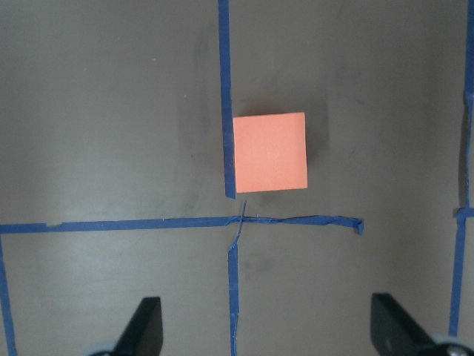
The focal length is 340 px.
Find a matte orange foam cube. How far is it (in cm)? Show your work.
Position in the image: (269, 141)
Endpoints: (268, 115), (272, 189)
Span in pixels = sqrt((272 - 268)**2 + (189 - 115)**2) = 74 px
Physical span ~ 6.1 cm
Depth = focal length * physical span / span in pixels = 340 * 6.1 / 74 = 28.0 cm
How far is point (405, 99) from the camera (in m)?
0.33
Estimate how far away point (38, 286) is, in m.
0.36
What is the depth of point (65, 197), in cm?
34.6
